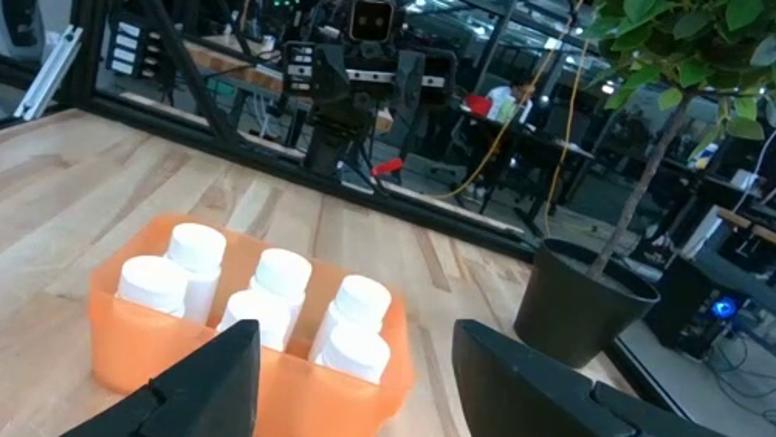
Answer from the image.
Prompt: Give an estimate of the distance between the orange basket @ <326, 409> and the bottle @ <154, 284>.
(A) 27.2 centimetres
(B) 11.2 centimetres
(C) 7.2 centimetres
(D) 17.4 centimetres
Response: B

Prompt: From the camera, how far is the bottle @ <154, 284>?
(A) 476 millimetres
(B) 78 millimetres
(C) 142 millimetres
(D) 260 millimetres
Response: D

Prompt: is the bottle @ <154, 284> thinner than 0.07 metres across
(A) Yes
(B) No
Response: A

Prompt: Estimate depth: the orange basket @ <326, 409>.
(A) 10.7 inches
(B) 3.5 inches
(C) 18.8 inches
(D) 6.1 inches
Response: A

